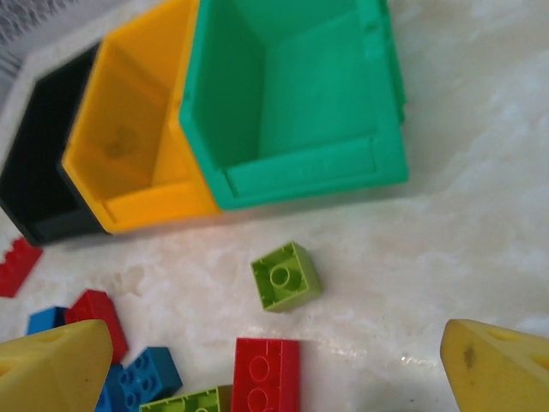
pixel column 189, row 107 vs pixel column 182, row 309 closest - Pixel column 189, row 107.
pixel column 51, row 235 vs pixel column 371, row 124 nearer - Pixel column 371, row 124.
pixel column 437, row 206 depth (from camera) - 19cm.
